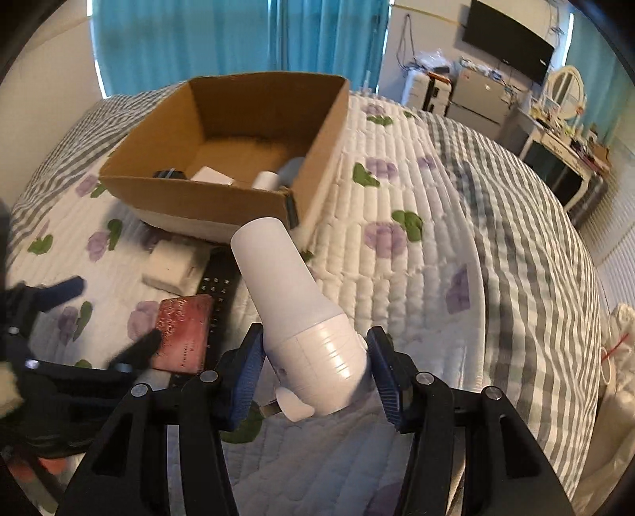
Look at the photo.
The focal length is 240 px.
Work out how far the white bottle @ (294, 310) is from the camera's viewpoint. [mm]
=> about 101 millimeters
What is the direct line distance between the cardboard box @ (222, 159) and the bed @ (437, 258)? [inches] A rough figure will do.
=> about 11 inches
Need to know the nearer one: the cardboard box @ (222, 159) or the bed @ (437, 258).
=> the bed
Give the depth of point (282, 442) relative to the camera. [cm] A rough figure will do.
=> about 15 centimeters
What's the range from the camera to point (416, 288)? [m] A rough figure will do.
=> about 0.17 meters
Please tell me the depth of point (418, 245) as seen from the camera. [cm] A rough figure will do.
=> about 20 centimeters
